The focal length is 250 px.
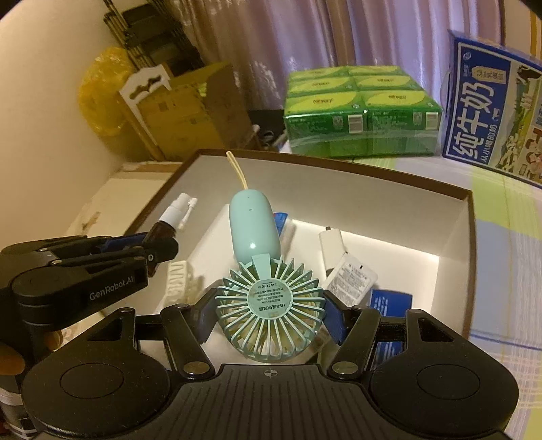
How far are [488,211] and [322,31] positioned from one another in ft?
4.13

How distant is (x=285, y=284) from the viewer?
0.413 feet

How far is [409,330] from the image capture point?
0.233 feet

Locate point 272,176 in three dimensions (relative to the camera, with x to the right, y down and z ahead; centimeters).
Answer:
(0.3, -7.2, 31.0)

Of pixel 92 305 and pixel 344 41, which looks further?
pixel 344 41

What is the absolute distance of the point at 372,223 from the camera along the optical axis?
292 mm

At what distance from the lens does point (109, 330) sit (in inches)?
2.75

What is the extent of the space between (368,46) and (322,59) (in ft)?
0.96

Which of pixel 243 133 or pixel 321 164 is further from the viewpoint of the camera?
pixel 243 133

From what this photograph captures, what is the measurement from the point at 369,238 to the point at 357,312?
241mm

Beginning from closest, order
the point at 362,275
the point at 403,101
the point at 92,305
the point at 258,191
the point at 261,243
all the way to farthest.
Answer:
the point at 92,305 < the point at 261,243 < the point at 258,191 < the point at 362,275 < the point at 403,101

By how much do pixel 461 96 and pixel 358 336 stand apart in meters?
0.41

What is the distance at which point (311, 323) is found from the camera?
0.388ft

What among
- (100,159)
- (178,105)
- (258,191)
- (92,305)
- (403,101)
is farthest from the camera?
(100,159)

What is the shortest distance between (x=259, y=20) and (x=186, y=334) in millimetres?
1584

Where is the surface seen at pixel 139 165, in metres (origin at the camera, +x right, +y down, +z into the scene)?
(-0.729, -0.382, 1.238)

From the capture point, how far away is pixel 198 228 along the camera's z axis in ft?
1.24

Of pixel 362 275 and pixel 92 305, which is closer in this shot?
pixel 92 305

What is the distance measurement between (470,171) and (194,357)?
0.48 m

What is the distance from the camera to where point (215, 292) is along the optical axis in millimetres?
125

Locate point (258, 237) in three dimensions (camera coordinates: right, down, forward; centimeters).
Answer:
(-0.7, 0.2, 15.2)

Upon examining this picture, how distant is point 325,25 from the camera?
95.0 cm

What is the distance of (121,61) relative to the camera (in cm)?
91.6
